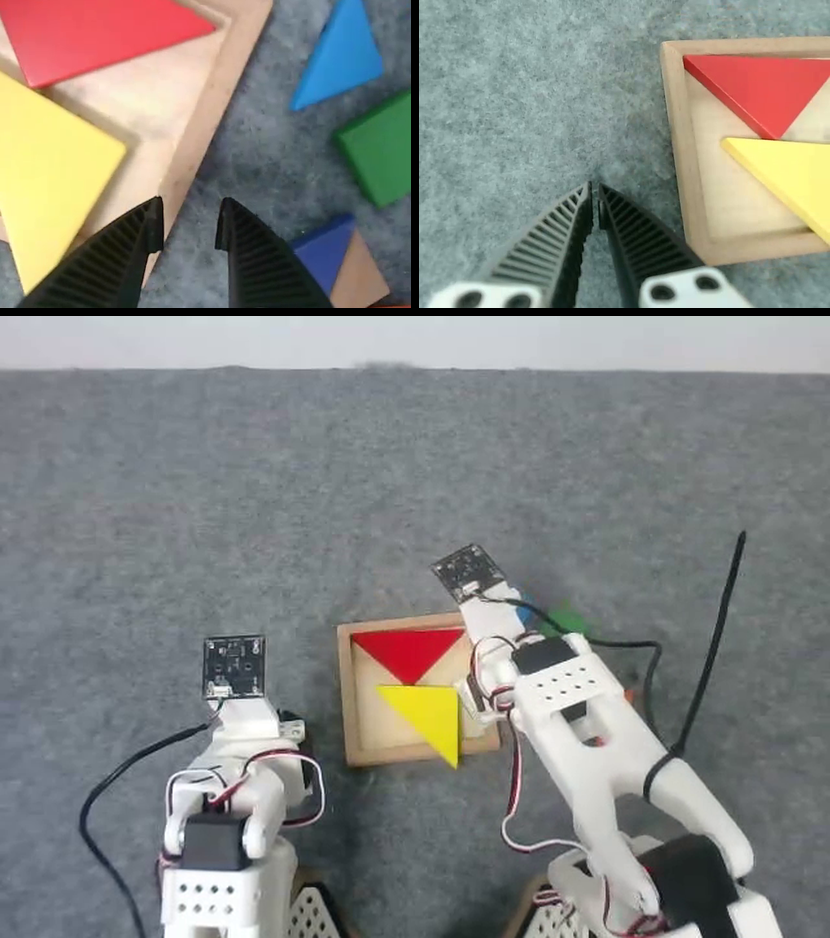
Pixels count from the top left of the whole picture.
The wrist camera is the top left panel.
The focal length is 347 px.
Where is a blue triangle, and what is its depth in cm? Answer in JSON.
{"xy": [339, 47], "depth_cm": 12.4}
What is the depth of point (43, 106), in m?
0.13
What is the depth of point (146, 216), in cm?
11.0
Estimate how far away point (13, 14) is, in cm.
12.3
